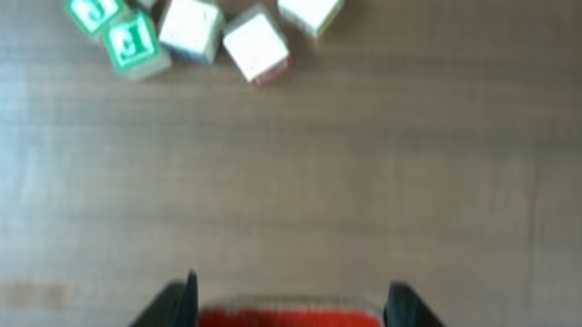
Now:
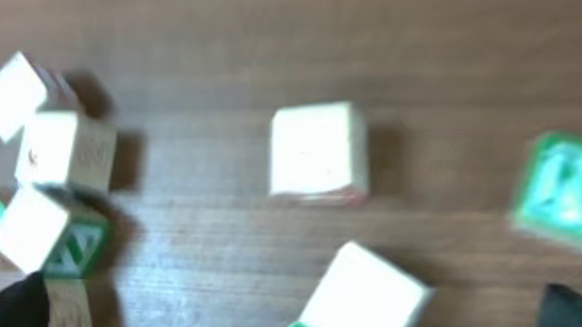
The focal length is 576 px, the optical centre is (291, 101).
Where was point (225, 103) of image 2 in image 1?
out of view
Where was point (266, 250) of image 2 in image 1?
out of view
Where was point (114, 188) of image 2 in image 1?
out of view
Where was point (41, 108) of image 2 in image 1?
out of view
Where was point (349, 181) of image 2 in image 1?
out of view
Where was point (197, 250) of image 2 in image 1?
out of view
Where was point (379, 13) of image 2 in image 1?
out of view
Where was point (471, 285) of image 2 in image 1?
out of view
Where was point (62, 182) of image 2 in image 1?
out of view
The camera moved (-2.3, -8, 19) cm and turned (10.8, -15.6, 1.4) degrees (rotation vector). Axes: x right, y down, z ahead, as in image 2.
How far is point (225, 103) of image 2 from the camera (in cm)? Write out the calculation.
Same point in image 1: out of view, so can't triangulate
Depth ≈ 26.4 cm
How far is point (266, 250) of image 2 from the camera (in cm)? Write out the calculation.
Same point in image 1: out of view, so can't triangulate
Depth ≈ 23.6 cm
